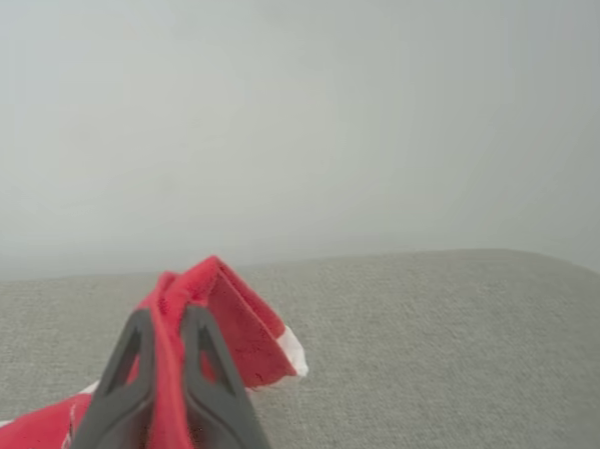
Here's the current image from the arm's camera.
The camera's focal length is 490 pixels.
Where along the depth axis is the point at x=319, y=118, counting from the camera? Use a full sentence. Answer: The estimated depth of the point at x=319, y=118 from the camera is 16.5 in.
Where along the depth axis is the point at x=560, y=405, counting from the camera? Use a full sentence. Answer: The estimated depth of the point at x=560, y=405 from the camera is 9.8 in.
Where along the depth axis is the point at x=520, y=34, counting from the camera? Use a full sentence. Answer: The estimated depth of the point at x=520, y=34 from the camera is 16.6 in.
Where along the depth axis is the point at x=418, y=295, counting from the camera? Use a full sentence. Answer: The estimated depth of the point at x=418, y=295 from the camera is 13.0 in.
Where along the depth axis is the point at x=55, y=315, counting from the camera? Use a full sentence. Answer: The estimated depth of the point at x=55, y=315 from the camera is 11.2 in.
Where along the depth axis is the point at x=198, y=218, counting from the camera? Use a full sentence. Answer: The estimated depth of the point at x=198, y=218 from the camera is 17.2 in.
